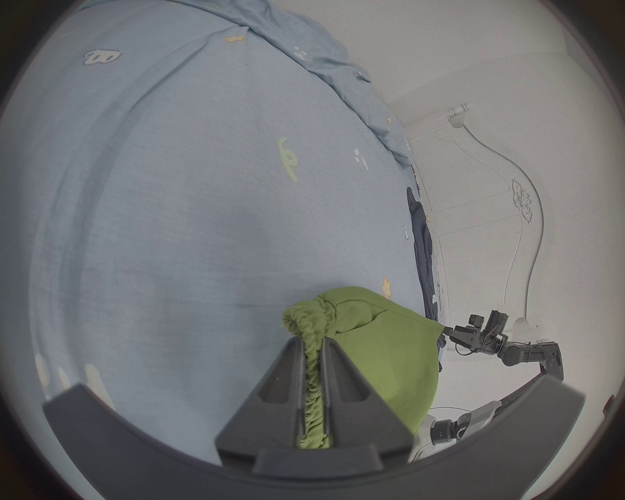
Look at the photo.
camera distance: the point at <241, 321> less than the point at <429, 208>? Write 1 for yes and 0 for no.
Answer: 1
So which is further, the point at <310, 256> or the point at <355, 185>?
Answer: the point at <355, 185>
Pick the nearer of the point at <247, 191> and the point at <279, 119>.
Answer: the point at <247, 191>
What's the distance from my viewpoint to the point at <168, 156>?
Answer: about 7.8 centimeters
